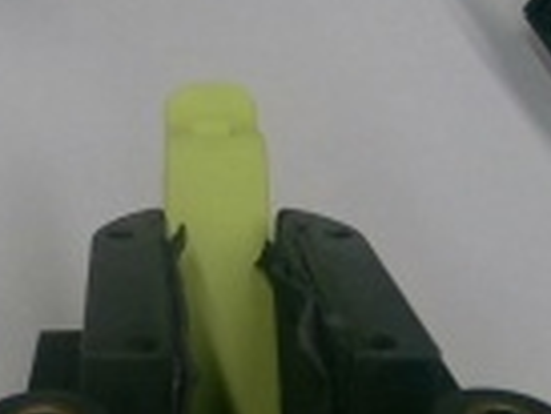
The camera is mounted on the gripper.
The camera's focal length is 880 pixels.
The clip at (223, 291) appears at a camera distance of 10cm.
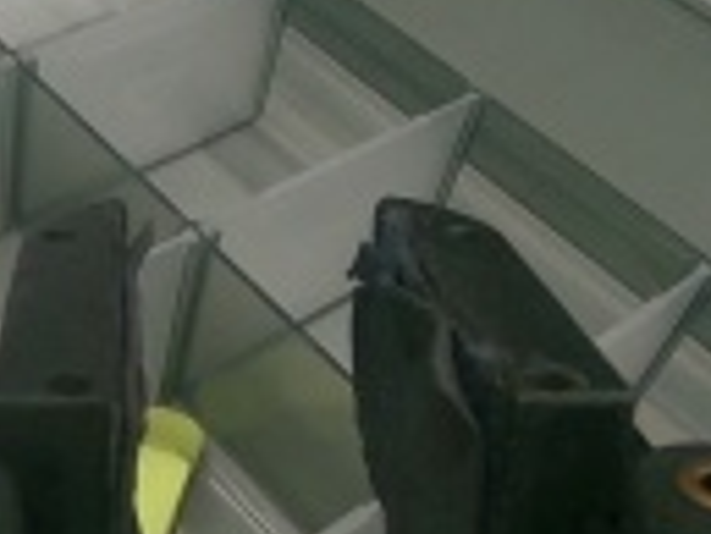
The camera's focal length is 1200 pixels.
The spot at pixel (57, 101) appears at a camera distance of 19cm.
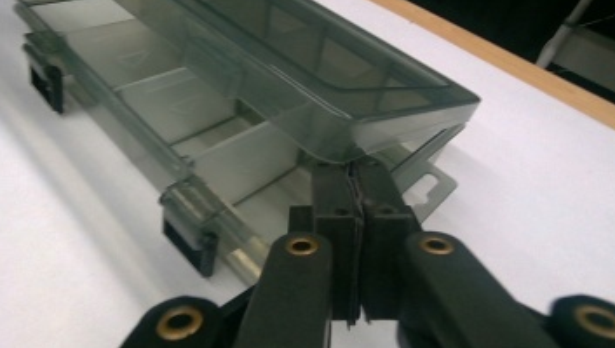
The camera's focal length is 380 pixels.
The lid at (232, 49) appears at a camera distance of 11cm.
